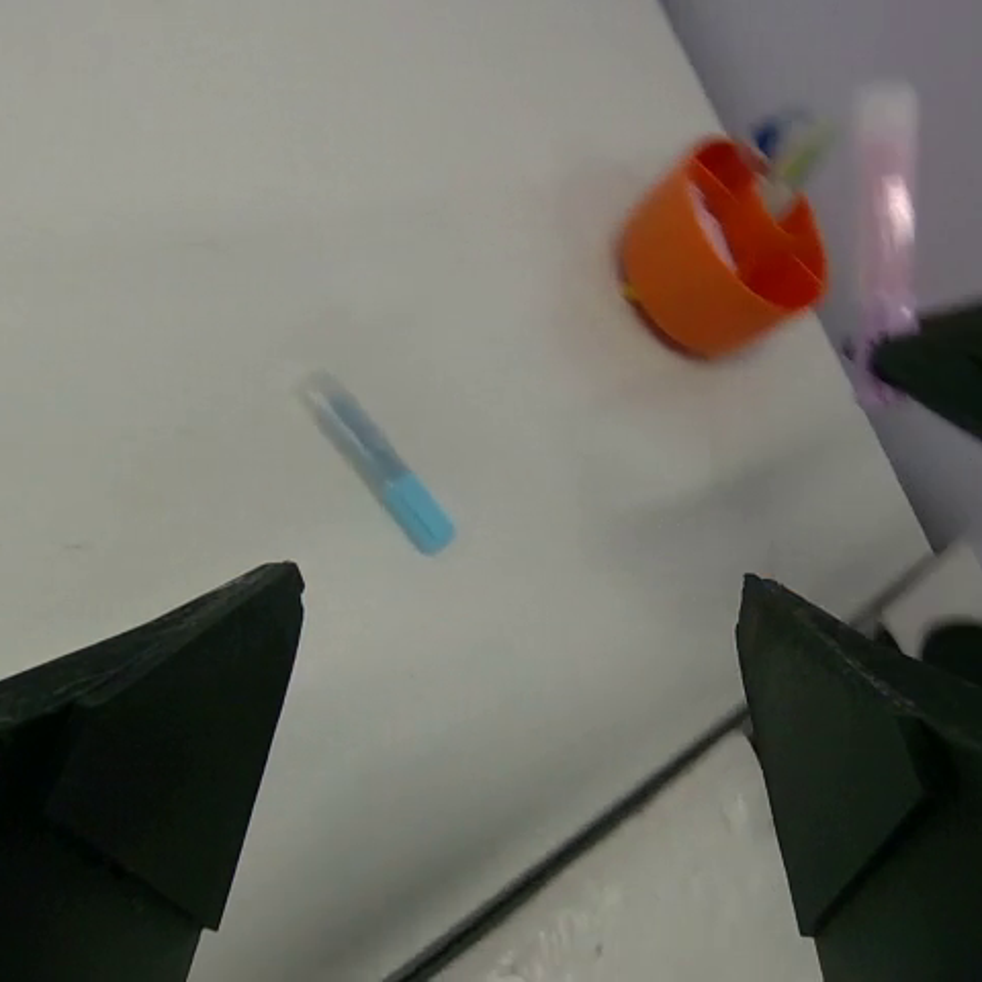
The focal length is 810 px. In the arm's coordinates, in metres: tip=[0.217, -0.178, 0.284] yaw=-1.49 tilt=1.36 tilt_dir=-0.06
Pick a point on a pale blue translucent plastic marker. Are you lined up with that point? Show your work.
Pale blue translucent plastic marker: at (344, 420)
Going straight down, the gripper lands at: (196, 746)
Error right in the picture ≈ 0.047 m
Error up in the picture ≈ 0.180 m
Picture right, in the arm's axes = (cos(yaw), sin(yaw)) = (cos(-1.49), sin(-1.49)) = (0.081, -0.997)
Picture up, in the arm's axes = (-sin(yaw), cos(yaw)) = (0.997, 0.081)
Move = error right × picture right + error up × picture up = 0.047 × (0.081, -0.997) + 0.180 × (0.997, 0.081) = (0.183, -0.032) m
Target = tip + move = (0.217, -0.178) + (0.183, -0.032) = (0.400, -0.210) m
Length of the move = √(0.183² + (-0.032)²) = 0.186 m
Lined up (within 0.02 m)? 0.186 ≥ 0.02, so no
